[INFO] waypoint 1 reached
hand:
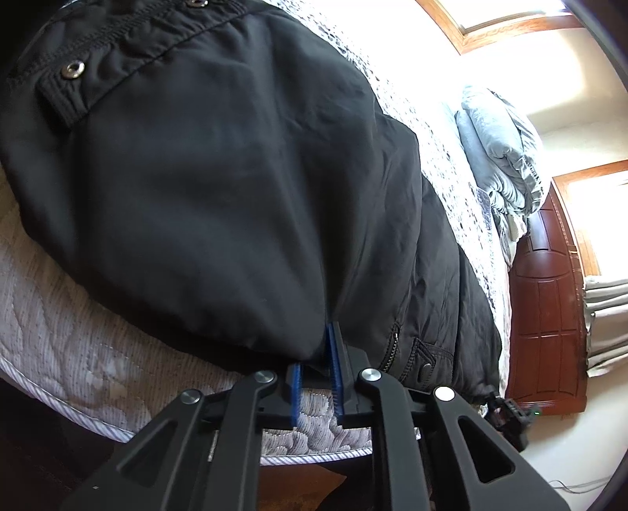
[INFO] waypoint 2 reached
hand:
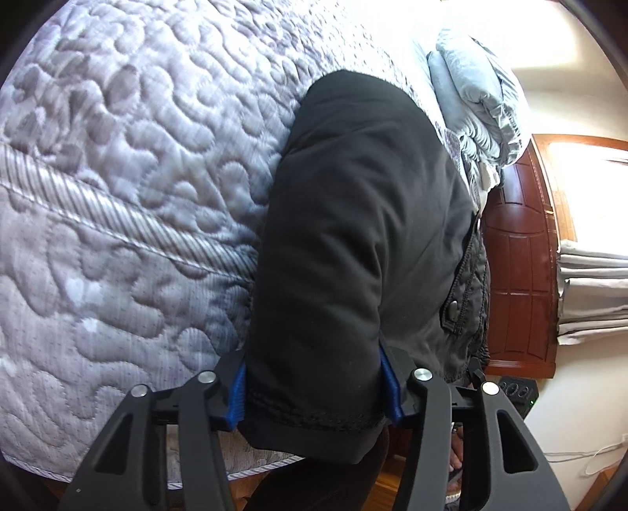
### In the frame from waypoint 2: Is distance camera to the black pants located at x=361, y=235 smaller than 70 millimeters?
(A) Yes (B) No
B

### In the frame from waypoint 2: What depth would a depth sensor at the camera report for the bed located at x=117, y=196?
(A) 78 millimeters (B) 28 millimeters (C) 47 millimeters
A

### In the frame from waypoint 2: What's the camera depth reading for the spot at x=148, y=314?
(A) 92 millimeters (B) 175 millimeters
A

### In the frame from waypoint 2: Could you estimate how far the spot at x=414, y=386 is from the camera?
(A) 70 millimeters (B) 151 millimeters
A

